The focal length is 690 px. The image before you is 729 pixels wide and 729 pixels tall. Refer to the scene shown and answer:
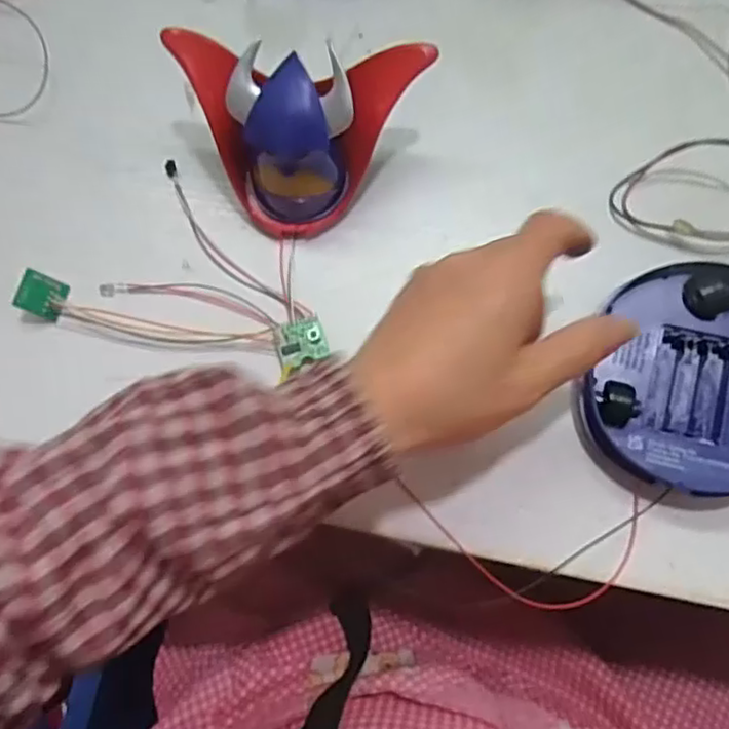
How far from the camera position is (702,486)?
324mm

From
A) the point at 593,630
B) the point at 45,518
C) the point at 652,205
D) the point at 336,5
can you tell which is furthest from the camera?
the point at 593,630

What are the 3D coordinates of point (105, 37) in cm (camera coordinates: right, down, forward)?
(-15.3, -19.3, 40.6)

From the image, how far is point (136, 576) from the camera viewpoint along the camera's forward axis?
24.4 cm

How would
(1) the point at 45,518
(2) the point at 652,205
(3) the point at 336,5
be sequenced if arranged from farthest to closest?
1. (3) the point at 336,5
2. (2) the point at 652,205
3. (1) the point at 45,518

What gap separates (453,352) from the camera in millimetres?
258

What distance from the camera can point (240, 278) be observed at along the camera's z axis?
37.5 centimetres

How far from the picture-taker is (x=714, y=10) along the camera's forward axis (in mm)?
403

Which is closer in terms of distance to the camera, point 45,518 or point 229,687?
point 45,518

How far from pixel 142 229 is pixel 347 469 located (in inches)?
8.37

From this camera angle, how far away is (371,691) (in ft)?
1.320

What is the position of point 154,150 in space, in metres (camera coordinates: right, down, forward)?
(-0.120, -0.123, 0.395)

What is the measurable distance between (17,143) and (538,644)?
0.484m

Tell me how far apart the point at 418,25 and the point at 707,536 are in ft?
1.060

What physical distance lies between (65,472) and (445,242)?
9.21 inches

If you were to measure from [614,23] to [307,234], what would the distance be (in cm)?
22.3

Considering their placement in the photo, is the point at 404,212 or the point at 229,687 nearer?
the point at 404,212

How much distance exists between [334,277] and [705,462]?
20.7 cm

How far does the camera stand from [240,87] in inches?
13.01

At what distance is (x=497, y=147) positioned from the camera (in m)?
0.388

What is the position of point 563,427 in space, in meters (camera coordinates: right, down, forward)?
(0.102, 0.033, 0.355)

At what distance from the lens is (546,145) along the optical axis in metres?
0.387

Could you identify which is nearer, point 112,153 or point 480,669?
point 112,153
